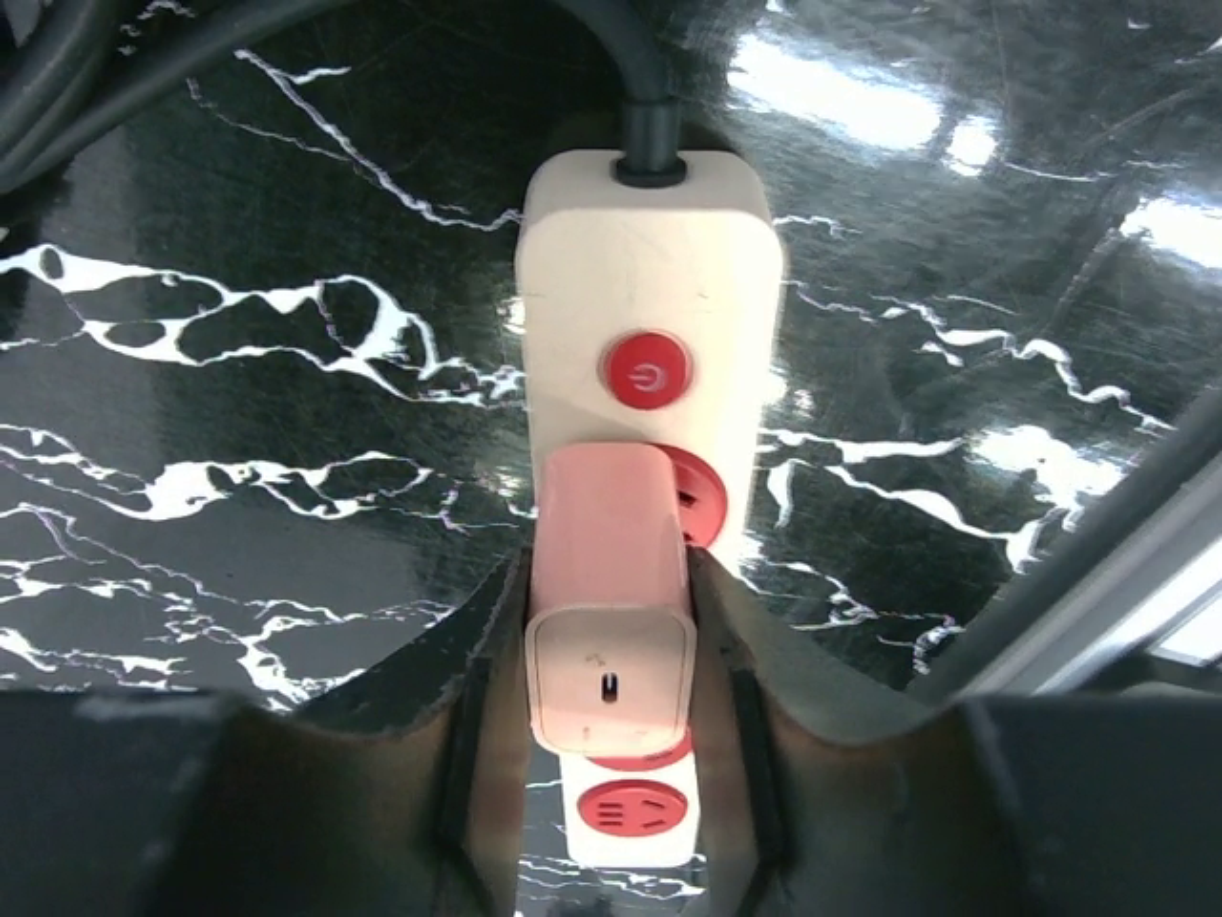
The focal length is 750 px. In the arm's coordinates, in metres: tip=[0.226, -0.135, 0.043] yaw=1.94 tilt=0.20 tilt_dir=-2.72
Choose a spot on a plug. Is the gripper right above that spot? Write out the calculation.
Plug: at (608, 602)
Spot straight below the gripper: (609, 564)
Offset right in the image: about 0.001 m
Offset up in the image: about 0.016 m (measured parallel to the ground, though from here the point appears below the landing spot)
Image right, in the arm's axes = (cos(yaw), sin(yaw)) = (cos(1.94), sin(1.94)) = (-0.361, 0.933)
Image up, in the arm's axes = (-sin(yaw), cos(yaw)) = (-0.933, -0.361)
Move = offset right * image right + offset up * image up = 0.001 * (-0.361, 0.933) + 0.016 * (-0.933, -0.361) = (-0.015, -0.005) m
Goal = tip + move = (0.226, -0.135) + (-0.015, -0.005) = (0.211, -0.140) m
Length of the move = sqrt((-0.015)^2 + (-0.005)^2) = 0.016 m
Lined up (within 0.02 m)? 0.016 < 0.02, so yes
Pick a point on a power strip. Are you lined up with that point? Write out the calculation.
Power strip: at (650, 237)
Spot straight below the gripper: (609, 564)
Offset right in the image: about 0.008 m
Offset up in the image: about 0.061 m
Image right, in the arm's axes = (cos(yaw), sin(yaw)) = (cos(1.94), sin(1.94)) = (-0.361, 0.933)
Image up, in the arm's axes = (-sin(yaw), cos(yaw)) = (-0.933, -0.361)
Move = offset right * image right + offset up * image up = 0.008 * (-0.361, 0.933) + 0.061 * (-0.933, -0.361) = (-0.060, -0.015) m
Goal = tip + move = (0.226, -0.135) + (-0.060, -0.015) = (0.166, -0.150) m
Length of the move = sqrt((-0.060)^2 + (-0.015)^2) = 0.062 m
Lined up (within 0.02 m)? 0.062 >= 0.02, so no
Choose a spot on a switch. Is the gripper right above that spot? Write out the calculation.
Switch: at (648, 373)
Spot straight below the gripper: (609, 564)
Offset right in the image: about 0.008 m
Offset up in the image: about 0.037 m
Image right, in the arm's axes = (cos(yaw), sin(yaw)) = (cos(1.94), sin(1.94)) = (-0.361, 0.933)
Image up, in the arm's axes = (-sin(yaw), cos(yaw)) = (-0.933, -0.361)
Move = offset right * image right + offset up * image up = 0.008 * (-0.361, 0.933) + 0.037 * (-0.933, -0.361) = (-0.037, -0.006) m
Goal = tip + move = (0.226, -0.135) + (-0.037, -0.006) = (0.189, -0.141) m
Length of the move = sqrt((-0.037)^2 + (-0.006)^2) = 0.037 m
Lined up (within 0.02 m)? 0.037 >= 0.02, so no
